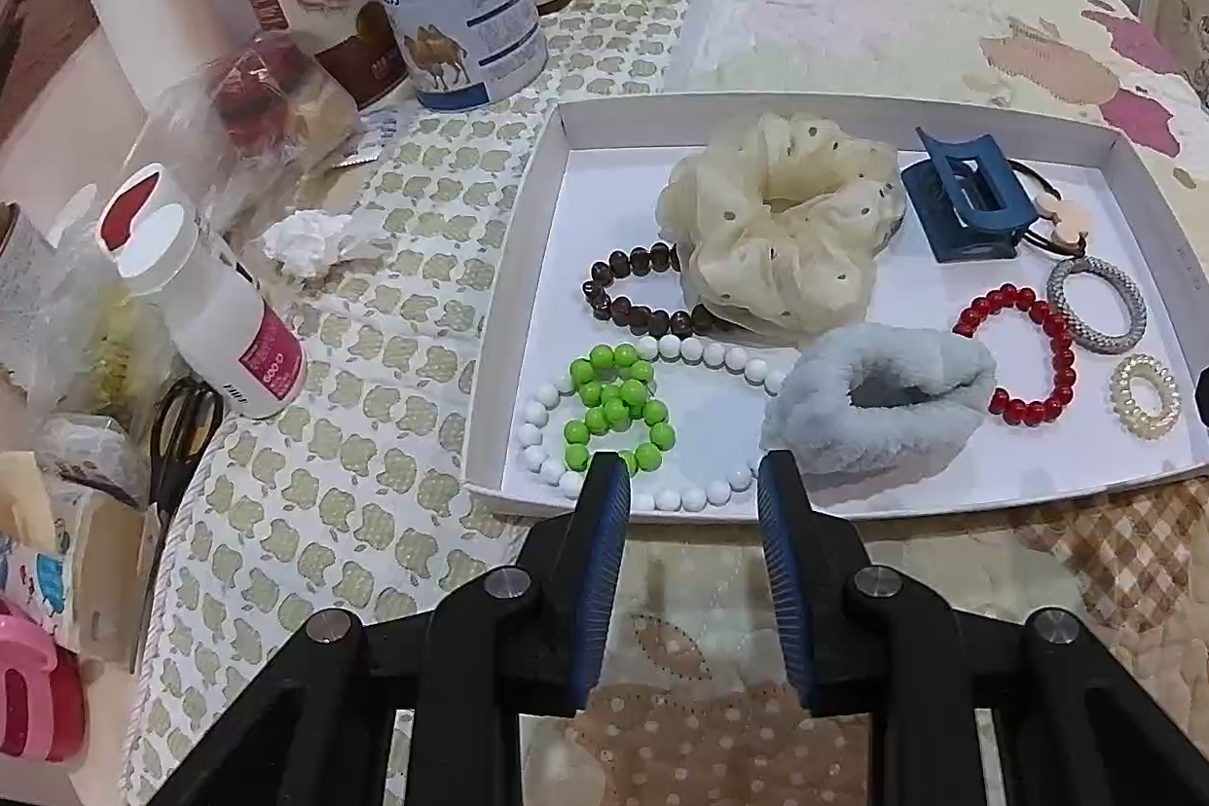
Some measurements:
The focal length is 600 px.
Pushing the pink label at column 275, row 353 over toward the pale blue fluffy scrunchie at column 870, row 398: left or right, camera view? right
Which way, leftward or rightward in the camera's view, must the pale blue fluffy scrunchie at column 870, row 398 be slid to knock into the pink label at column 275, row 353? leftward
